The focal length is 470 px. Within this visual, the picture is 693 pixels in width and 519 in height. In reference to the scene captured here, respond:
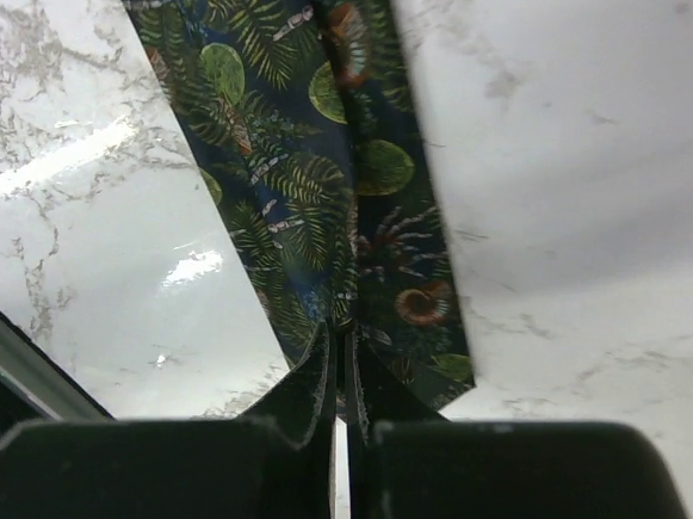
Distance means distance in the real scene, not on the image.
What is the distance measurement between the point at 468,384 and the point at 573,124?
0.110 metres

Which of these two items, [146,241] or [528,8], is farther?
[146,241]

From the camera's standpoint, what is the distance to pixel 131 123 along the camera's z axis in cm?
15.1

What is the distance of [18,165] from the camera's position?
169 mm

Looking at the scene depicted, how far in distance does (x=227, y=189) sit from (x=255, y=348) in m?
0.083

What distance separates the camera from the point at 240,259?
17.8cm

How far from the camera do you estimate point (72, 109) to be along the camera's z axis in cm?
15.1

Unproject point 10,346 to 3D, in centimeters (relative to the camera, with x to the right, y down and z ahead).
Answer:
(-17.9, 4.6, 24.5)

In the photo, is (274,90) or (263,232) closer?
(274,90)

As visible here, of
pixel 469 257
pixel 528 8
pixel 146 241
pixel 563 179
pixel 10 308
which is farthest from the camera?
pixel 10 308

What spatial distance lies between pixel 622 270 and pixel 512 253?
0.036 m

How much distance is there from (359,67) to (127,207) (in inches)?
4.00

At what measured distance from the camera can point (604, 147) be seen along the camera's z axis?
0.130 meters

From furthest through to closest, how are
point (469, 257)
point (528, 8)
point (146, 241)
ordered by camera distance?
point (146, 241) > point (469, 257) > point (528, 8)

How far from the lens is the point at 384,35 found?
120mm

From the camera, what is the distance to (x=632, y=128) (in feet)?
0.412

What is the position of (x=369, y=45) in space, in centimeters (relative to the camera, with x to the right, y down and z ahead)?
(0.6, -5.5, 12.2)

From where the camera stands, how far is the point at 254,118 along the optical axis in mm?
135

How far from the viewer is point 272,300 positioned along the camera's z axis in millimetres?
182

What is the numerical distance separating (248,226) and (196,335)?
76mm

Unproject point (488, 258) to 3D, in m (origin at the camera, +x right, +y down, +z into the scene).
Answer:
(0.048, 0.000, 0.159)

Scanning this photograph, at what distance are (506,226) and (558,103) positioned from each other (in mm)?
40

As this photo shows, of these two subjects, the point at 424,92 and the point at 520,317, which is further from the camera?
the point at 520,317
